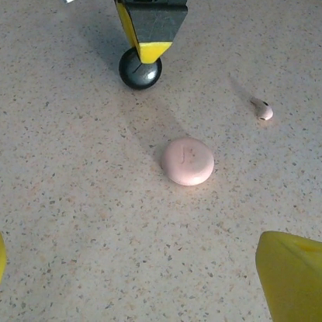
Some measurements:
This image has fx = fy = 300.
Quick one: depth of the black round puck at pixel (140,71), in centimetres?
Around 33.6 cm.
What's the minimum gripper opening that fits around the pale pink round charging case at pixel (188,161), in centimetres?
Around 4.7 cm.
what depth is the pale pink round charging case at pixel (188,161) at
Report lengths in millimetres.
Around 277 mm.
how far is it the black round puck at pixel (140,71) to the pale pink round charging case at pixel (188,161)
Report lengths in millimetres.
Around 119 mm.
